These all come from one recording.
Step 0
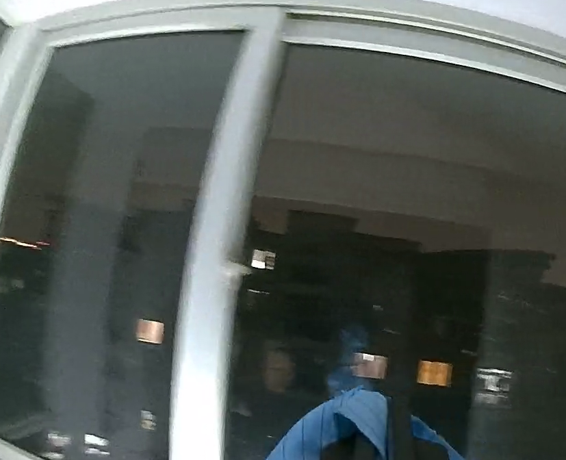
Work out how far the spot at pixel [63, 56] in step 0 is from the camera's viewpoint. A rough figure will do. 92 centimetres
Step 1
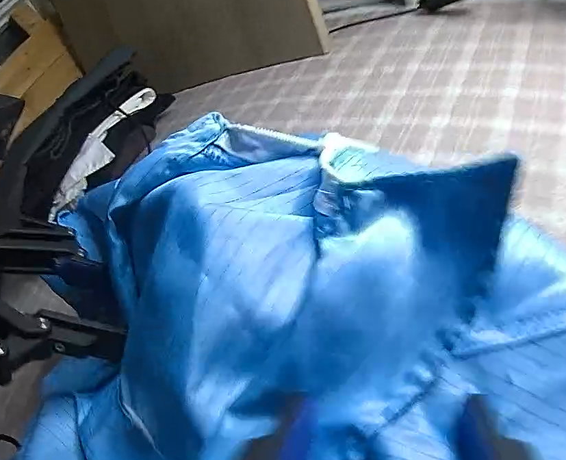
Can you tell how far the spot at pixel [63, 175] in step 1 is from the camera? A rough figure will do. 45 centimetres
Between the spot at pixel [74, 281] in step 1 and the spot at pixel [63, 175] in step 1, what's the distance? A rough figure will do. 27 centimetres
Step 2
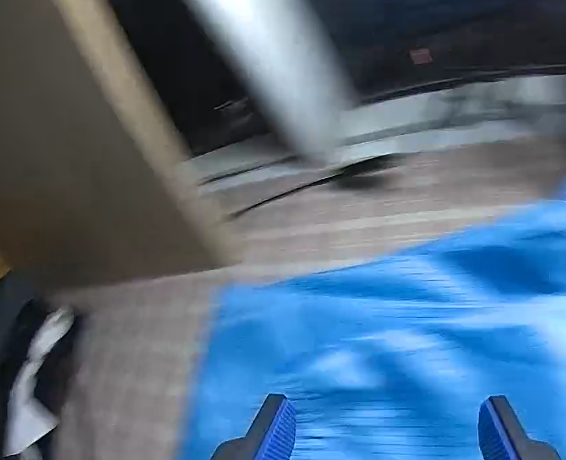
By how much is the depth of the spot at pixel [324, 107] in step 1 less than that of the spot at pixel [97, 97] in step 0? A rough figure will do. 53 centimetres
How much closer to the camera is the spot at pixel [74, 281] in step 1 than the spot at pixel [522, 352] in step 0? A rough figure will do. 46 centimetres
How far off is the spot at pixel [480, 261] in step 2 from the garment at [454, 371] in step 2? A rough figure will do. 6 centimetres
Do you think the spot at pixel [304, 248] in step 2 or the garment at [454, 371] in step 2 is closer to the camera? the garment at [454, 371] in step 2
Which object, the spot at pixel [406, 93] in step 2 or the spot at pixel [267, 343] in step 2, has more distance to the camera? the spot at pixel [406, 93] in step 2
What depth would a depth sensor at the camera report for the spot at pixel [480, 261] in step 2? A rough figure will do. 20 centimetres
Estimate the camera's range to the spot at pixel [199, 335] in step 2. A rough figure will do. 34 centimetres
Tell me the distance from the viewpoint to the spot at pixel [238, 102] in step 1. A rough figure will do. 44 centimetres
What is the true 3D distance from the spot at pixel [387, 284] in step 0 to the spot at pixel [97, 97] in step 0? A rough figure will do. 75 centimetres
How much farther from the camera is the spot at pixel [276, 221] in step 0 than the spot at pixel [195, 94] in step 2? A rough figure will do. 31 centimetres
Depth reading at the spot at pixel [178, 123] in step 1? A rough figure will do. 49 centimetres
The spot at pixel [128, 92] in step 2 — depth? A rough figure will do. 30 centimetres
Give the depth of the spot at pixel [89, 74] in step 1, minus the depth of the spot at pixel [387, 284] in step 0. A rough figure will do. -25 centimetres
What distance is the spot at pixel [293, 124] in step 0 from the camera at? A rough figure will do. 80 centimetres
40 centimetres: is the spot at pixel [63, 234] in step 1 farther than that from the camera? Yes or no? no
